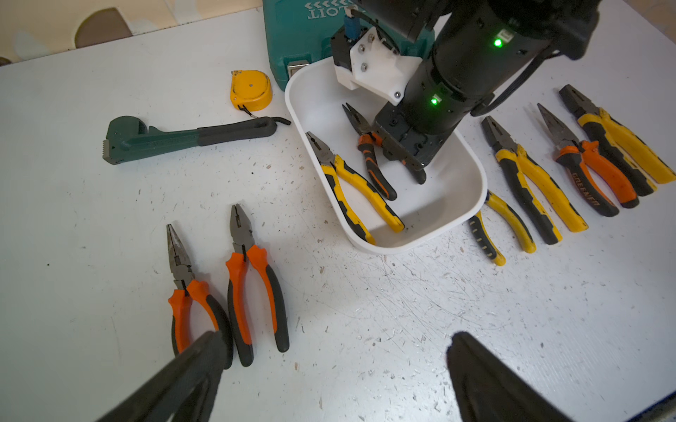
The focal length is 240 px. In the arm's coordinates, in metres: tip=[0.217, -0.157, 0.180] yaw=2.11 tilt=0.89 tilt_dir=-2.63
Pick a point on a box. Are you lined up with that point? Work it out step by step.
Box: pixel (439, 208)
Going straight down, the gripper lands at: (332, 328)
Gap right in the picture: about 0.133 m
Gap up in the picture: about 0.128 m
Picture right, in the arm's axes = (cos(yaw), sin(yaw)) = (cos(2.11), sin(2.11)) = (-0.513, 0.858)
Picture up, in the arm's axes = (-sin(yaw), cos(yaw)) = (-0.858, -0.513)
Move = gap right * picture right + gap up * picture up = 0.133 * (-0.513, 0.858) + 0.128 * (-0.858, -0.513) = (-0.178, 0.048) m
New position = tip + move = (0.217, -0.157) + (-0.178, 0.048) = (0.039, -0.109) m
Distance to move = sqrt((-0.178)^2 + 0.048^2) = 0.184 m
Lined up (within 0.02 m)? 0.184 >= 0.02, so no
